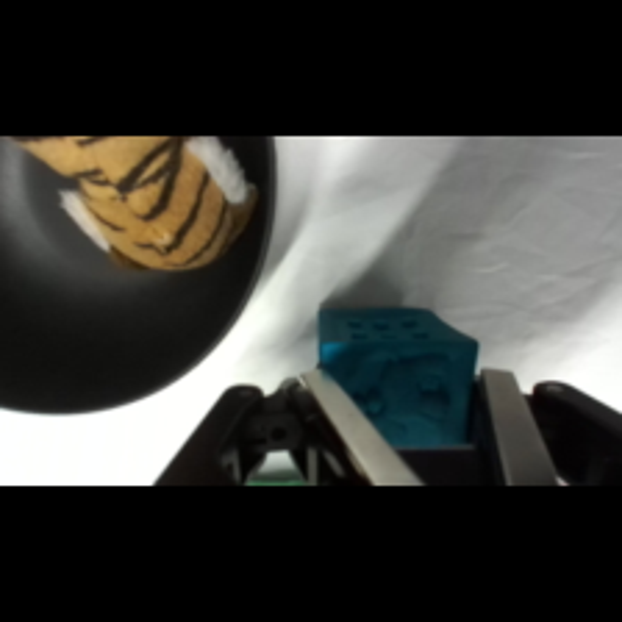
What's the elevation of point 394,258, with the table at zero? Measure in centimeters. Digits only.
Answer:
0.0
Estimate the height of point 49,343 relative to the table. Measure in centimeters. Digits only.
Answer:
3.2
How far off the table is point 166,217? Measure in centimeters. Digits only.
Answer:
5.9
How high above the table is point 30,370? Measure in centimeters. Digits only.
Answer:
4.8
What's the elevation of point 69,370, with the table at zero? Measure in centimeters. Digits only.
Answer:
4.4
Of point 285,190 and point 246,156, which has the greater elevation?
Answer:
point 246,156
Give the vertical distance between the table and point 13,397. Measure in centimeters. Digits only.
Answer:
6.0
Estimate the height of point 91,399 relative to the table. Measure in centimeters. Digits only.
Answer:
6.0
